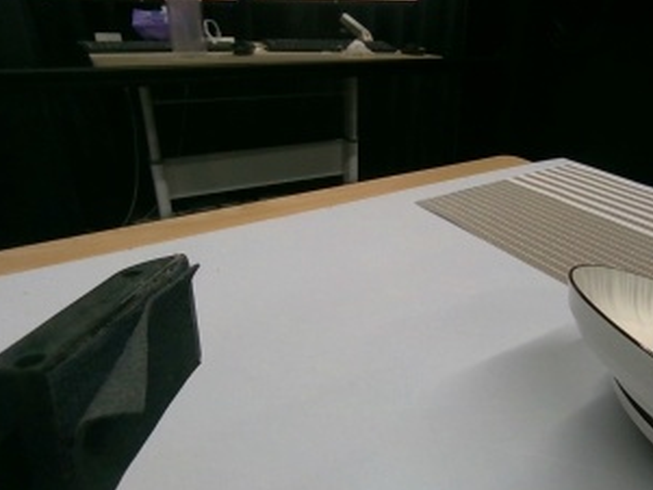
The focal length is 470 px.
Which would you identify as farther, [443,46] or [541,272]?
[443,46]

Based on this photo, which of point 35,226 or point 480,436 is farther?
point 35,226

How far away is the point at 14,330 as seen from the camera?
33.6 cm

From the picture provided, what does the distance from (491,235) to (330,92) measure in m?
1.50

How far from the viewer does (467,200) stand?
0.53 meters

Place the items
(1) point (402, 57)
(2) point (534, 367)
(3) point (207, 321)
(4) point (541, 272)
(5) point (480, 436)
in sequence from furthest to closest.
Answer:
(1) point (402, 57) > (4) point (541, 272) > (3) point (207, 321) > (2) point (534, 367) > (5) point (480, 436)

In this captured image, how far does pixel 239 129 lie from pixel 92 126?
0.46 m

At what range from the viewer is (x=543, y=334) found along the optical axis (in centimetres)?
31.1

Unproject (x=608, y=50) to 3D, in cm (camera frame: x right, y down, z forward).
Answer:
(63.1, -43.6, 98.7)

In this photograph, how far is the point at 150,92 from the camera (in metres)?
1.61

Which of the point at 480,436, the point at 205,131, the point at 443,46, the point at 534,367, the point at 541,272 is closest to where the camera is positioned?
the point at 480,436

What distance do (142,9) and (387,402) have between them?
1.45 metres

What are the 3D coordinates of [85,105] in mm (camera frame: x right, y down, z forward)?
(-753, -442, 1582)

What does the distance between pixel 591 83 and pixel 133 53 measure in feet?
3.68

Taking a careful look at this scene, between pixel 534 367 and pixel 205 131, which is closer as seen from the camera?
pixel 534 367

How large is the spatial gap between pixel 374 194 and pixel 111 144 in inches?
52.75

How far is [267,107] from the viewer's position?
176.3 centimetres

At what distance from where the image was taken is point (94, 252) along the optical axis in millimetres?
450

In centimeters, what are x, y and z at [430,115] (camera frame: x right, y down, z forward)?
(46.7, -57.4, 206.3)

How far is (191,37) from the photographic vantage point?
1230 millimetres

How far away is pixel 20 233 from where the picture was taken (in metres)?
1.57

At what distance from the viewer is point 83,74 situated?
3.311 feet

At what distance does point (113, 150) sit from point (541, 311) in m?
1.61
